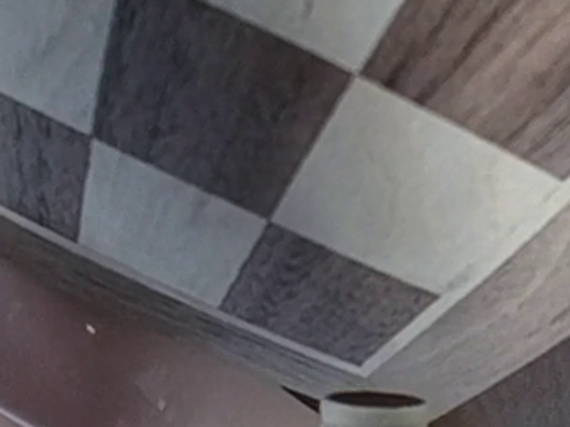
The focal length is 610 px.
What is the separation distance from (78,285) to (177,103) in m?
0.062

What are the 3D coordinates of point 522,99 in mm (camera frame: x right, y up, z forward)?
(27, 13, 64)

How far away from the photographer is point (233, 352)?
12.6 centimetres

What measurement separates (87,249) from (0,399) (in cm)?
4.7

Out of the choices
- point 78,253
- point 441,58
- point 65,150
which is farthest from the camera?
point 78,253

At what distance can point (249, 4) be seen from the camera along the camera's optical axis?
0.065 meters

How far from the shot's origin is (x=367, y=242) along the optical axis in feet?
0.293

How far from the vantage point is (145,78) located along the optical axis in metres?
0.077

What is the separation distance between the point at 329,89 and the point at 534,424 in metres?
0.149

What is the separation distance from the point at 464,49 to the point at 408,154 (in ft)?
0.056

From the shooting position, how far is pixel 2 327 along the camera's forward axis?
12.9cm

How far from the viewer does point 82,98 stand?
0.083 m

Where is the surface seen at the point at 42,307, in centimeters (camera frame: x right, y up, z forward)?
(-5.6, -2.2, 13.3)

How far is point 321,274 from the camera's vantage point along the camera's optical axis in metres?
0.098

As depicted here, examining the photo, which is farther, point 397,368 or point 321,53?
point 397,368

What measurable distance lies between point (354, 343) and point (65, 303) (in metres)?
0.068

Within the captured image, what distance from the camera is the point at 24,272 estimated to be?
0.133 metres

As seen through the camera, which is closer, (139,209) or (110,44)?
(110,44)

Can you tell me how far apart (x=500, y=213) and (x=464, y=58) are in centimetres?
2.5

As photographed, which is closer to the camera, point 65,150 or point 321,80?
point 321,80

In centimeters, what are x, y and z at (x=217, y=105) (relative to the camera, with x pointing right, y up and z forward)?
(-0.9, 1.4, 7.7)

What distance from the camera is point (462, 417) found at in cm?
17.9

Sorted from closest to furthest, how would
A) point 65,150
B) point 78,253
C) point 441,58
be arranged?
point 441,58 < point 65,150 < point 78,253
